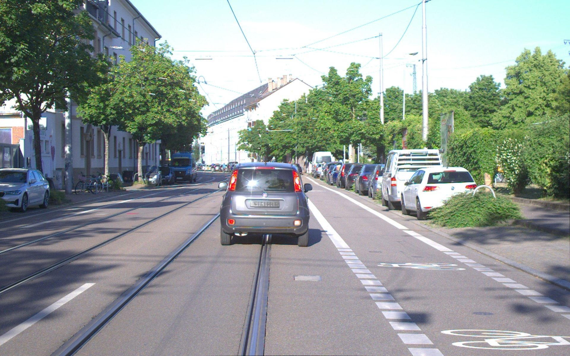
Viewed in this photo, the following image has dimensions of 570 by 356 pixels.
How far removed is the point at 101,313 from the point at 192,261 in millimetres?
5276

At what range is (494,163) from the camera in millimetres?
37421

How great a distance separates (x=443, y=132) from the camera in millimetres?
47637

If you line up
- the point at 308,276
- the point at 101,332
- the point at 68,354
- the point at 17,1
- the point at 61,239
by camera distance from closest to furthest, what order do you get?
the point at 68,354 → the point at 101,332 → the point at 308,276 → the point at 61,239 → the point at 17,1

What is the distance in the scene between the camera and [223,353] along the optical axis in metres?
8.07

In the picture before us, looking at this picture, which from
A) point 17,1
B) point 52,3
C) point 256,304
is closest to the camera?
point 256,304

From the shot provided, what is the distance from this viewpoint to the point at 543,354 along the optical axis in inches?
332

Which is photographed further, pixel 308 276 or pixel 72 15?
pixel 72 15

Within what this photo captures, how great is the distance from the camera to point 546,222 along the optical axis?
2319cm

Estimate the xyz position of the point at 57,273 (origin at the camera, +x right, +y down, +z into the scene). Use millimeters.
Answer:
(-3113, 1358, 14055)

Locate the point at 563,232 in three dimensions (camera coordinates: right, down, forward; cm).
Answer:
(586, 121, 2122)

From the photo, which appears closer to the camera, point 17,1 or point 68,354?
point 68,354

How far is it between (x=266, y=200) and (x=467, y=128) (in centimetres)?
2730

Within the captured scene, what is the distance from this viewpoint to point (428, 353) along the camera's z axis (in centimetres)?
831

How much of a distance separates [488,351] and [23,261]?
924cm

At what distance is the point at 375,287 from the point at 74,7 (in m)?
22.9

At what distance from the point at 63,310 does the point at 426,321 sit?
3.69 metres

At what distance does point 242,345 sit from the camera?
8470 mm

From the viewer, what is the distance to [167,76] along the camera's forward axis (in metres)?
69.9

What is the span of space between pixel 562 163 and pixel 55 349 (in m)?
23.7

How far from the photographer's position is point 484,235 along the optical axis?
21.9 m

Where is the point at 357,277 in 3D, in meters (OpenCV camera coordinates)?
(1.01, 1.39, 13.78)

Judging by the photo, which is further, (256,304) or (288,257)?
(288,257)
